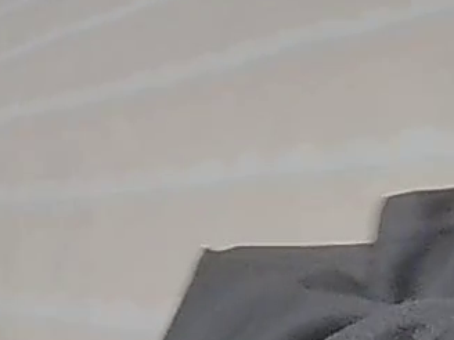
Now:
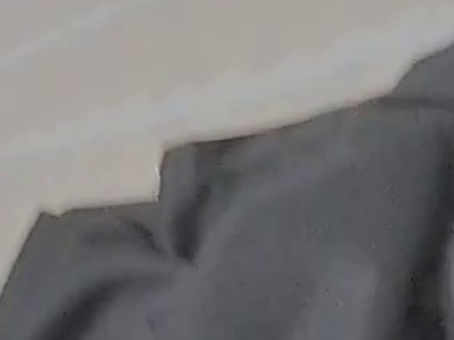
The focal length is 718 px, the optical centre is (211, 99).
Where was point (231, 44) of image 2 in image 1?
[412, 99]
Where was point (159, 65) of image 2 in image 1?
[324, 112]
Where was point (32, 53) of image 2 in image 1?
[154, 85]
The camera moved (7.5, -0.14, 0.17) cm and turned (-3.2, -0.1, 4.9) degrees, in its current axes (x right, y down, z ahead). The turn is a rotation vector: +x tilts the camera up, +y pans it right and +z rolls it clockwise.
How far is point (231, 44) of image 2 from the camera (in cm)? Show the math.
Same point in image 1: (412, 99)
Lens distortion: small
Without the rotation = (412, 99) rotated by (3.2, 0.1, -4.9) degrees = (411, 42)
Parallax in x = 411 - 231 = 180 px
Pixels from centre = 411 - 211 = 200 px
Depth = (focal length · move right - pixels from centre · move ahead) / parallax = (718 · 7.5 - 200 · 0.17) / 180 = (5385 - 34) / 180 = 5351 / 180 = 29.7 cm
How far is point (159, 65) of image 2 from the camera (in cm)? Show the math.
Same point in image 1: (324, 112)
Lens distortion: small
Without the rotation = (324, 112) rotated by (3.2, 0.1, -4.9) degrees = (324, 62)
Parallax in x = 324 - 159 = 165 px
Pixels from centre = 324 - 211 = 113 px
Depth = (focal length · move right - pixels from centre · move ahead) / parallax = (718 · 7.5 - 113 · 0.17) / 165 = (5385 - 19.21) / 165 = 5365.79 / 165 = 32.5 cm
